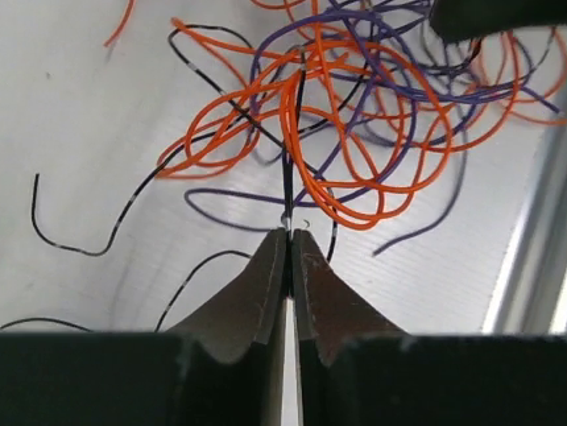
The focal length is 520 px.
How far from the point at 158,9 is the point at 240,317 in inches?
8.57

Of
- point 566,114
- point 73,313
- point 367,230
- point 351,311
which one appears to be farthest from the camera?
point 566,114

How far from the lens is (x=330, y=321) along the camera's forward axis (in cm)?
8.3

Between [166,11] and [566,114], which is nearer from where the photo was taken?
[166,11]

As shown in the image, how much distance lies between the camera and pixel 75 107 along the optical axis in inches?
9.79

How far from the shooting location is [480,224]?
0.938ft

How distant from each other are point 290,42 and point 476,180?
127 mm

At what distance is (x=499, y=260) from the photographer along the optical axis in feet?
0.94

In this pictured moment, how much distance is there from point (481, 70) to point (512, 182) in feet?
0.22

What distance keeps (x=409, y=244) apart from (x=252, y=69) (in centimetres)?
12.4

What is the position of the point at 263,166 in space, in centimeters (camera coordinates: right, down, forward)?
(-1.2, -2.3, 26.3)

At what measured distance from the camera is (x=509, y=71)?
0.966 ft

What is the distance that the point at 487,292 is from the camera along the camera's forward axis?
28.5 cm

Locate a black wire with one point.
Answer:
[288, 174]

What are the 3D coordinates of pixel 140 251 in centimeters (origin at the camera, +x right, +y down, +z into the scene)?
(-7.1, 1.8, 25.1)

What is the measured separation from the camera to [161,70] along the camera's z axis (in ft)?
0.84

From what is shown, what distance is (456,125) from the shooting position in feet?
0.94

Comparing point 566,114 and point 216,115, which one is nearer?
point 216,115
